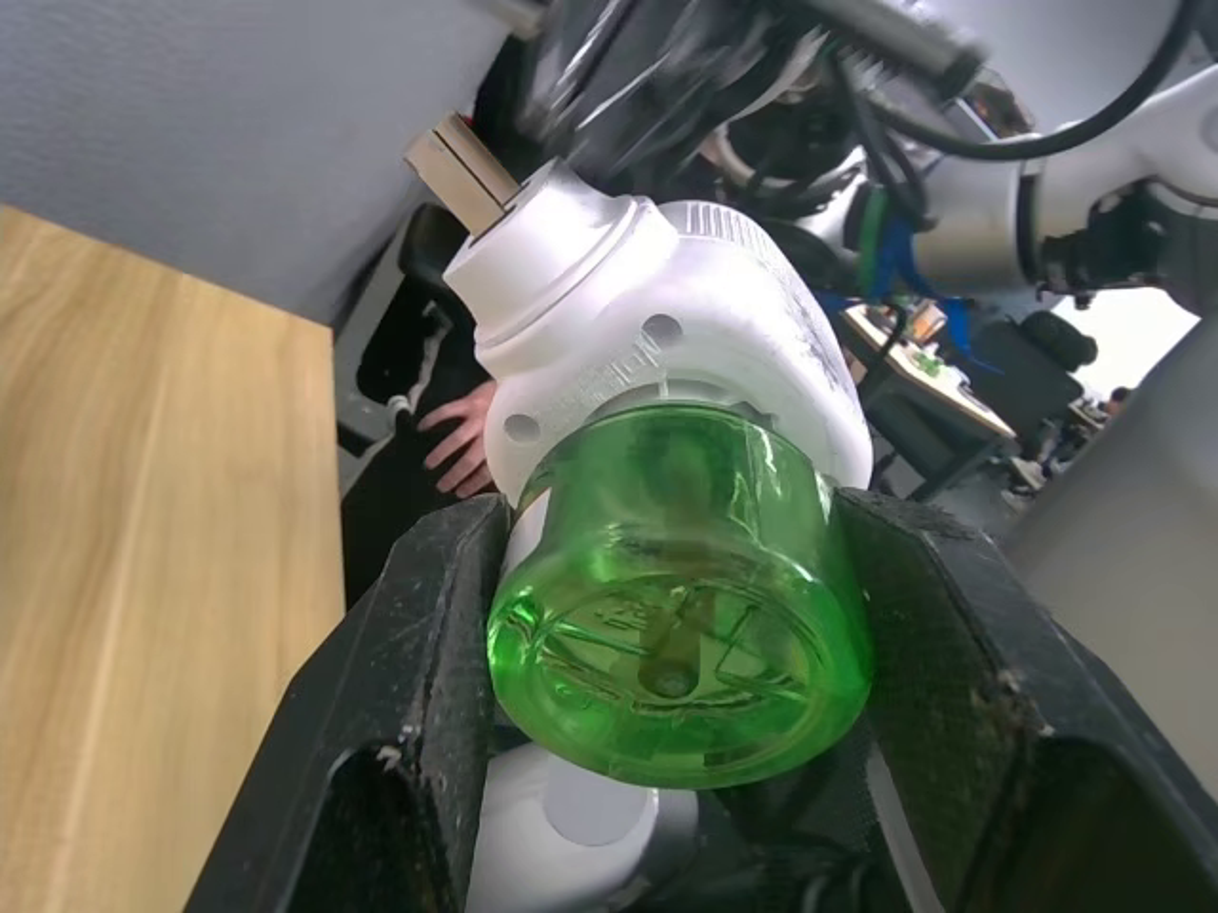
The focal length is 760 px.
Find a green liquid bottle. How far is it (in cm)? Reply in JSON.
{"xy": [674, 619], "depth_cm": 8.2}
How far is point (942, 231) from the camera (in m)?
0.317
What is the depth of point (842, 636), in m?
0.078
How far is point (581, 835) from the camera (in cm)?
37.3
